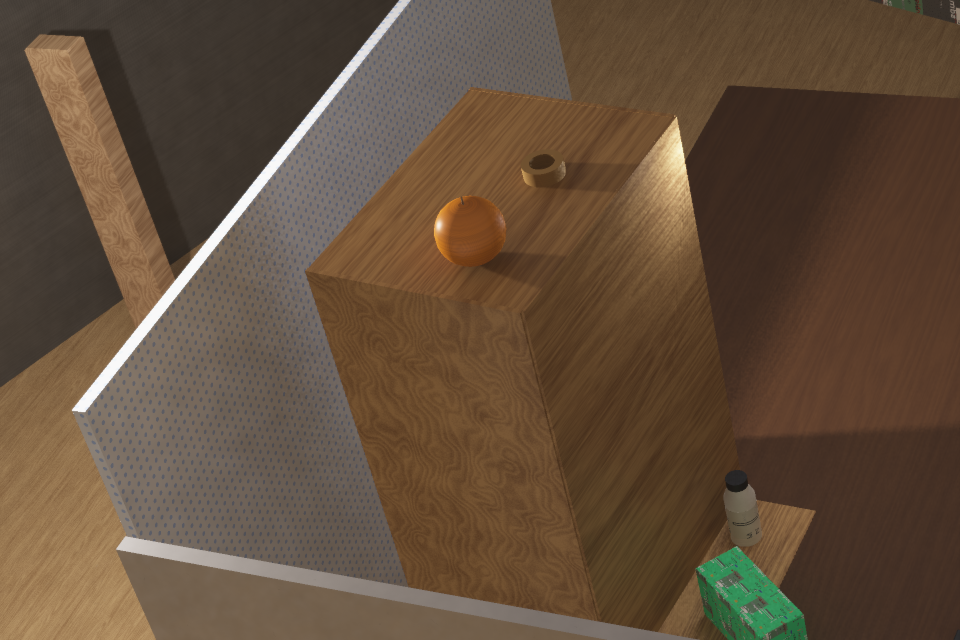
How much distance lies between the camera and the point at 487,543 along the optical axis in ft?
8.636

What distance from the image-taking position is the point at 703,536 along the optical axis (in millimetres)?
2848

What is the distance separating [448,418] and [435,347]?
0.380ft

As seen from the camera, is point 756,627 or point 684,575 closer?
point 756,627

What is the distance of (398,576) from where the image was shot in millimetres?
3515

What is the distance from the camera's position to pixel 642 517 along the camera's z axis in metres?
2.670

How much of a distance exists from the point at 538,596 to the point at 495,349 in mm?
424

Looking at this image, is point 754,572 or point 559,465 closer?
point 559,465

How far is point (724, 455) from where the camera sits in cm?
286.2

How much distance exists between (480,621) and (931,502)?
1.022m

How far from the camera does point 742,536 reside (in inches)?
112.19

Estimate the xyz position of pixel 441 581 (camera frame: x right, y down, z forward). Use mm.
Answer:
(-51, 345, 2742)

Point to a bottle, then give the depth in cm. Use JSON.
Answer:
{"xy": [741, 510], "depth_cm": 281.9}

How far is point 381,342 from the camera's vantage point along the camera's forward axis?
247.7 centimetres

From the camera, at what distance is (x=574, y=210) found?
2446 mm

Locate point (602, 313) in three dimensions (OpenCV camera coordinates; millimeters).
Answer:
(146, -8, 2477)

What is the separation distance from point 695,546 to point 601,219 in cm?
60.2

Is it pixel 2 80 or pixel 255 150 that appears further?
pixel 255 150
